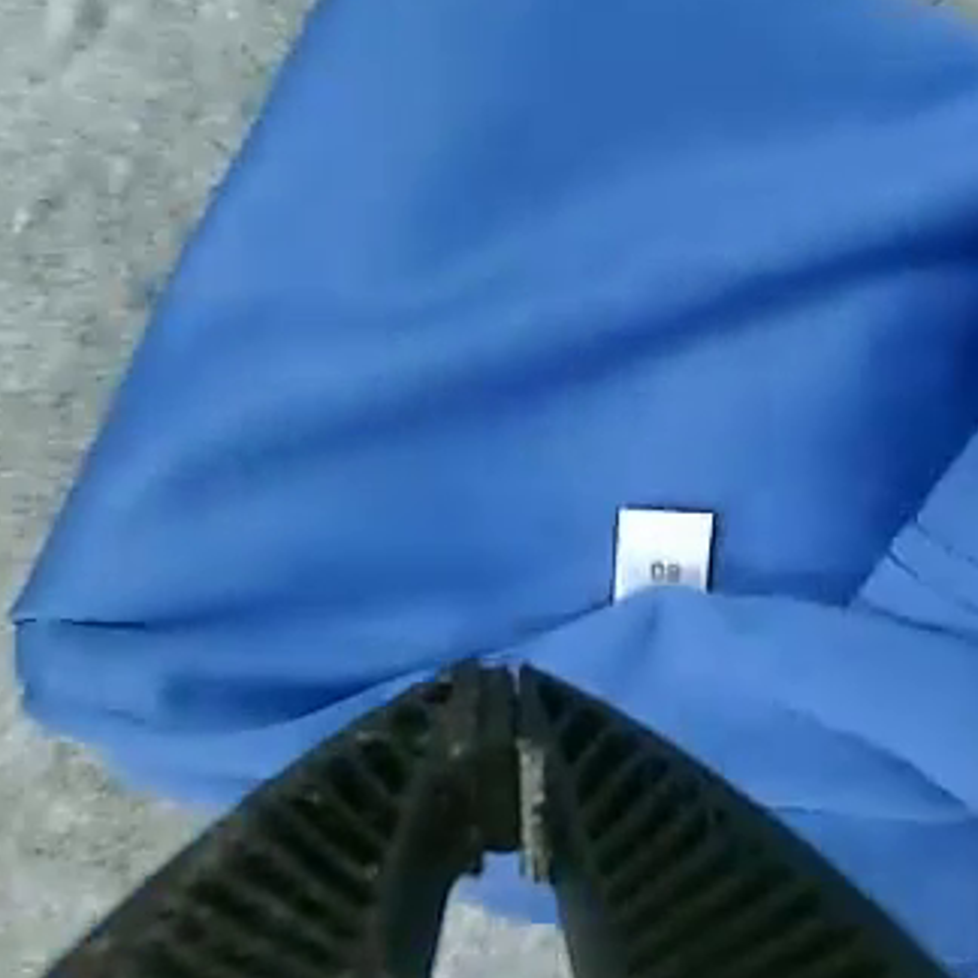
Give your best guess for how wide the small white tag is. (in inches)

approx. 0.6 inches

